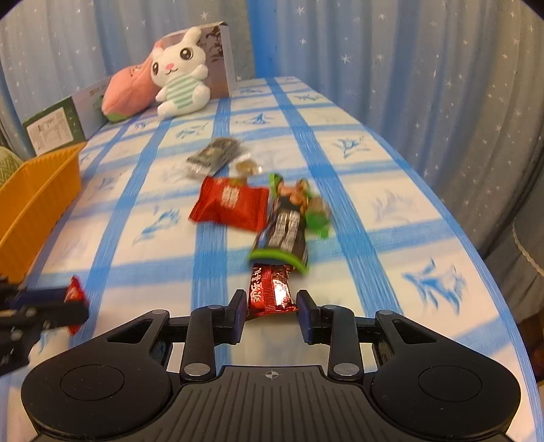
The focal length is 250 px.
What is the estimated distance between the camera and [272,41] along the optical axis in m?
0.60

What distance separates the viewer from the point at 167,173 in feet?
1.00

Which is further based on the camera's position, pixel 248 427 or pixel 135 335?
pixel 135 335

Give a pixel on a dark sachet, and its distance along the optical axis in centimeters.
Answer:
(214, 154), 28.9 centimeters

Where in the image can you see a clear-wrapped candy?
(248, 166)

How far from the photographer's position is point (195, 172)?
28.0 cm

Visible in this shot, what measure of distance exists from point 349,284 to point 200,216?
137 millimetres

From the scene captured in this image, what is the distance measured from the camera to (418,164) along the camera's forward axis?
815 mm

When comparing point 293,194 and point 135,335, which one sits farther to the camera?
point 293,194

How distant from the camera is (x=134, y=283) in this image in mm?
193

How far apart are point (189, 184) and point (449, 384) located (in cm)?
29.4

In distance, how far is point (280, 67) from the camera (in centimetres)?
65.0

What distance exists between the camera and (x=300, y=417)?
0.138 ft

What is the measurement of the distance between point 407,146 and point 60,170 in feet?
3.13

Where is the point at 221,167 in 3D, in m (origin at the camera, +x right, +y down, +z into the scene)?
(-0.061, -0.083, 0.300)

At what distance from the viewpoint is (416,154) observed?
2.583 ft

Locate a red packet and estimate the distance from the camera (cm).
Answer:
[231, 204], 21.3 cm

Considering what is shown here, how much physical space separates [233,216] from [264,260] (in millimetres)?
56

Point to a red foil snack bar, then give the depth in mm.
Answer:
[270,289], 159 mm

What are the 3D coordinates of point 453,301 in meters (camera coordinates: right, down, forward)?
(0.141, 0.051, 0.155)

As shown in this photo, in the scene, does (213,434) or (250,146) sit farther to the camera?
(250,146)

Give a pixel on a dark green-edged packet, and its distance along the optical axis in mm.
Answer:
[285,231], 195 mm
